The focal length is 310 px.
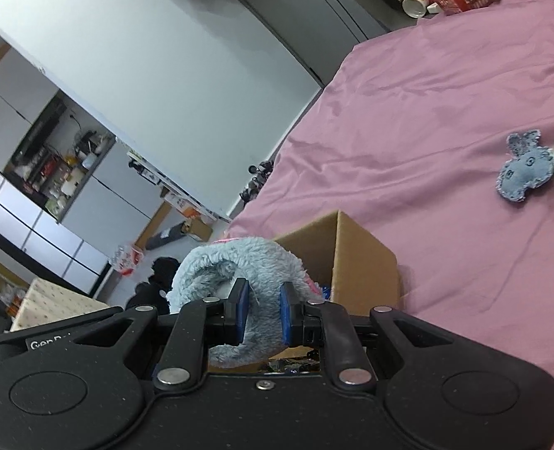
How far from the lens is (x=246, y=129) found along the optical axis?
142.4 cm

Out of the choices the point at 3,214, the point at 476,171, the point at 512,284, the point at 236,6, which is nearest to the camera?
the point at 512,284

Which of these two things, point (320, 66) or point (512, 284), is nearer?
point (512, 284)

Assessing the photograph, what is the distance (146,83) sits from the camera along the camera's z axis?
45.29 inches

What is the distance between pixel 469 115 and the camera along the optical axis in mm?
275

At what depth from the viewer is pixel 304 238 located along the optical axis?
0.810ft

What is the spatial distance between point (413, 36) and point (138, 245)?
7.707 feet

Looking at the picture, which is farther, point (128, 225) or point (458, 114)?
point (128, 225)

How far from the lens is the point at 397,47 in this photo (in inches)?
17.74

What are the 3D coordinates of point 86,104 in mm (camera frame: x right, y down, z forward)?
(-815, -514, 1074)

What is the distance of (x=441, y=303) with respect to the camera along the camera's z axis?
20.6 centimetres

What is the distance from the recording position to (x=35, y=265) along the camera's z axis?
2246 millimetres

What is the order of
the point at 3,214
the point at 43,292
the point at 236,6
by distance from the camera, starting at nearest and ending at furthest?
the point at 43,292
the point at 236,6
the point at 3,214

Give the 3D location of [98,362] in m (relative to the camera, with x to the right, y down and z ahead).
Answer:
(-0.039, 0.031, 0.056)

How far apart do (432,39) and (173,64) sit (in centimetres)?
114.3

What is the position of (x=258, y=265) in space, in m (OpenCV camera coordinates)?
(-0.008, 0.018, 0.135)

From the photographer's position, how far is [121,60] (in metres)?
1.07

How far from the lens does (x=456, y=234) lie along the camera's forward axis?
22.7 cm

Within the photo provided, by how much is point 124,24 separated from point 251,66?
647 millimetres

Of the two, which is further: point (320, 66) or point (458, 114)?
point (320, 66)

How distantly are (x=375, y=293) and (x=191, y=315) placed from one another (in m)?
0.14

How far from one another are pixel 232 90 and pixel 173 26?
1.384 feet

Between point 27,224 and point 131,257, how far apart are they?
3.966 feet
